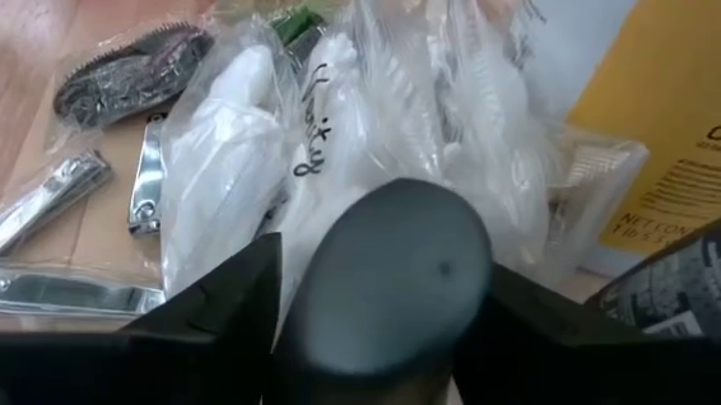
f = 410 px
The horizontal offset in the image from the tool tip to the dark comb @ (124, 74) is 0.12 m left.
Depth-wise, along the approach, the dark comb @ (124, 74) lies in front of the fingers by 0.15 m.
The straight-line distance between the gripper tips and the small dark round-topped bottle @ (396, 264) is 0.04 m.
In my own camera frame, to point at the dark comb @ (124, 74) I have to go up.
